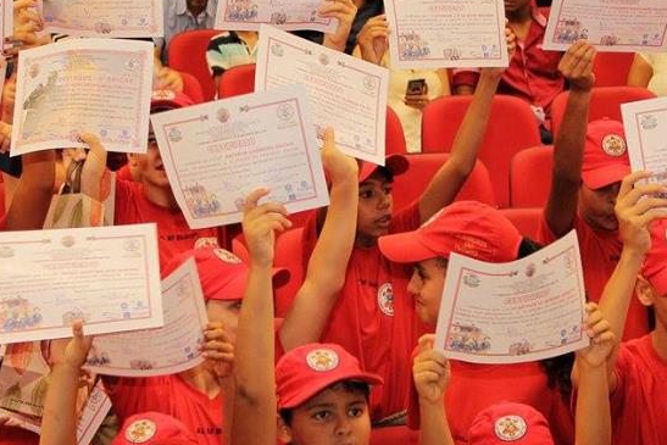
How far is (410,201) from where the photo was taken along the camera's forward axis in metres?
5.27

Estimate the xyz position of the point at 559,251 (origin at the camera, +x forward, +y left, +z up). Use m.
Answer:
(3.65, -0.53, -0.07)

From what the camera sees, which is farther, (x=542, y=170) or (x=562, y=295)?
(x=542, y=170)

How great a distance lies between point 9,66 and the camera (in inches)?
207

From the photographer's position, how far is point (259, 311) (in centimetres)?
341

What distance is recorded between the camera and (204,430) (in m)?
3.78

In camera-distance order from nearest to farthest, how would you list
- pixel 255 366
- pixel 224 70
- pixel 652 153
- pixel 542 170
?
pixel 255 366
pixel 652 153
pixel 542 170
pixel 224 70

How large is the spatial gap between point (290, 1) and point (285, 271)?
0.91 meters

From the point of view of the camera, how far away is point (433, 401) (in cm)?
342

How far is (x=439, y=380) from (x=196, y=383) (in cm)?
73

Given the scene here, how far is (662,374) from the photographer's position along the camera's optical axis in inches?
152

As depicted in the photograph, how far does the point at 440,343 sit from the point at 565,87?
3528mm

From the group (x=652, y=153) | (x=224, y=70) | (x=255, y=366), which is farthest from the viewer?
(x=224, y=70)

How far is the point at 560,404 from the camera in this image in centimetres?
411

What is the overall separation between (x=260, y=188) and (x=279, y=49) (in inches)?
22.3

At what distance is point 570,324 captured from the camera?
3.59 m

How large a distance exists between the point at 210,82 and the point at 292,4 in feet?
7.41

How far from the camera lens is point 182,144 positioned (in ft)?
12.7

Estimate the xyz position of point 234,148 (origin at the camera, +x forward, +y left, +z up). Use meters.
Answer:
(3.87, 0.25, 0.19)

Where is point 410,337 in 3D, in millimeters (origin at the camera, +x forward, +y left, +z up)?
(4445, -221, -330)

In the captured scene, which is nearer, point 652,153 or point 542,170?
point 652,153

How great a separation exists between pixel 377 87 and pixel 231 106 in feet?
1.90

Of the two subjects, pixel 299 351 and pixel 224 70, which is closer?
pixel 299 351
